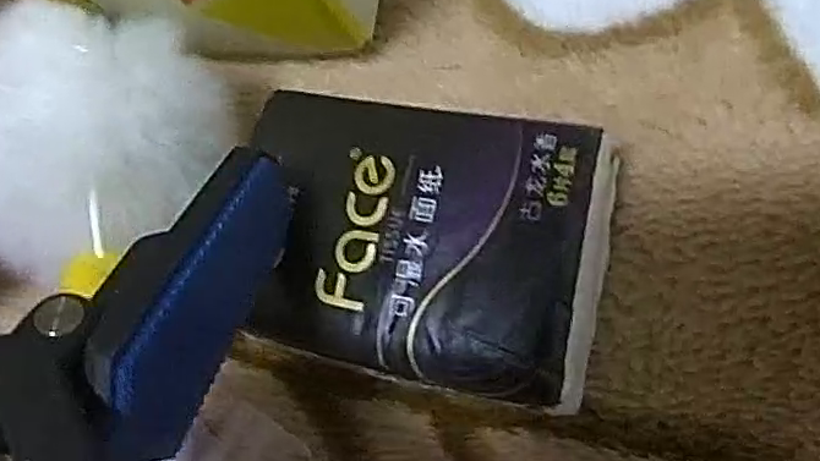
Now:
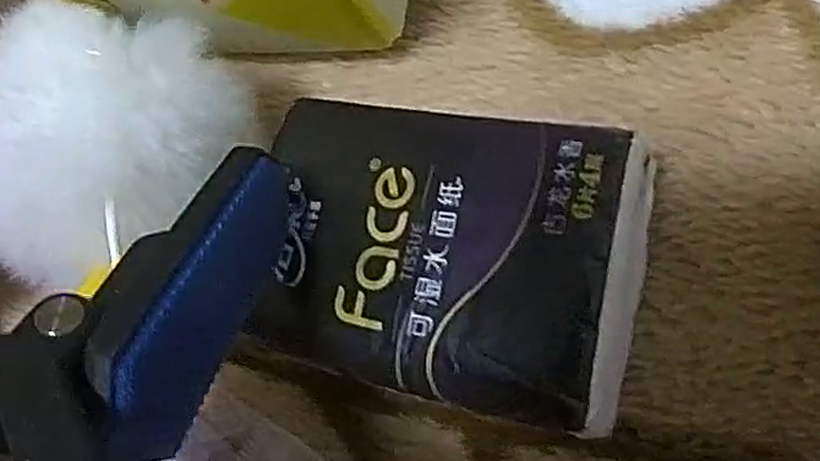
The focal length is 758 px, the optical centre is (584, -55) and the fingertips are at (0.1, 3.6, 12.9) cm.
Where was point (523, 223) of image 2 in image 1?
[501, 210]
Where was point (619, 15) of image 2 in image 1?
[580, 19]
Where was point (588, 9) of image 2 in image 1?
[549, 12]
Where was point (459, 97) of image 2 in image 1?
[430, 94]
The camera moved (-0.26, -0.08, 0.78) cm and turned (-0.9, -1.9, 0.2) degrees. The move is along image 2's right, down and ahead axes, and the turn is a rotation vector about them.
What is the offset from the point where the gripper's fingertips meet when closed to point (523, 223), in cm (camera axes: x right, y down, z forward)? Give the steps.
Match in image 1: (501, 210)
Lens distortion: small
Corrected for the turn = (501, 210) rotated by (0.9, 1.9, -0.2) degrees = (528, 196)
Parallax in y = 196 - 223 = -27 px
Pixels from centre = 196 - (-55) = 251 px
Depth = (focal length * move down - pixels from centre * move ahead) / parallax = (758 * (-0.08) - 251 * 0.78) / (-27) = (-60.64 - 195.78) / (-27) = -256.42 / (-27) = 9.5 cm
Right of the camera ~ -0.8 cm
Down from the camera ~ 3.7 cm
Offset = (right, down, depth) - fingertips = (-0.8, 3.7, 9.5) - (0.1, 3.6, 12.9) = (-0.9, 0.1, -3.4) cm
Between the fingers? maybe
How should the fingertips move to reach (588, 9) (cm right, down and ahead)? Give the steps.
Match in image 1: (549, 12)
Lens distortion: small
Corrected for the turn = (549, 12) rotated by (0.9, 1.9, -0.2) degrees = (574, 0)
Parallax in x = 574 - 588 = -14 px
Pixels from centre = 574 - 584 = -10 px
Depth = (focal length * move right - pixels from centre * move ahead) / parallax = (758 * (-0.26) - (-10) * 0.78) / (-14) = (-197.08 - (-7.8)) / (-14) = -189.28 / (-14) = 13.5 cm
Right of the camera = (x - centre x) * depth / focal length = (588 - 584) * 13.5 / 758 = 0.1 cm
Down from the camera = (y - centre y) * depth / focal length = (9 - (-55)) * 13.5 / 758 = 1.1 cm
Offset = (right, down, depth) - fingertips = (0.1, 1.1, 13.5) - (0.1, 3.6, 12.9) = (0.0, -2.5, 0.6) cm
Between the fingers? no
